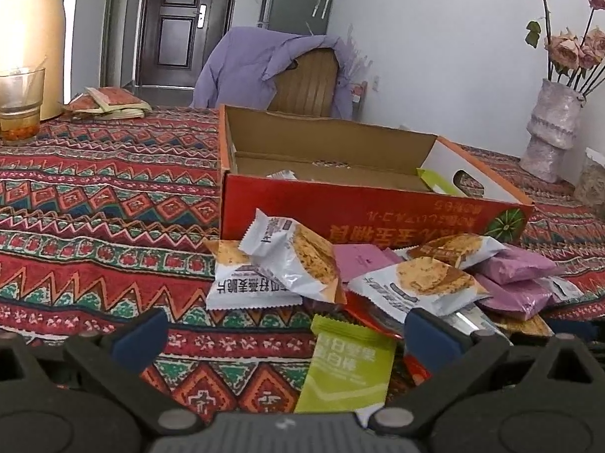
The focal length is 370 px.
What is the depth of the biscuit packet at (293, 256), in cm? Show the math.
Real size ≈ 6.5 cm
Edges: (248, 228), (339, 285)
Size in pixels = √((339 - 248)² + (285 - 228)²) = 107 px
Depth = focal length · real size / size in pixels = 370 · 6.5 / 107 = 22.5 cm
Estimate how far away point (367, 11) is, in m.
2.095
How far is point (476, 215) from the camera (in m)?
0.328
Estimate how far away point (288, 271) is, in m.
0.220
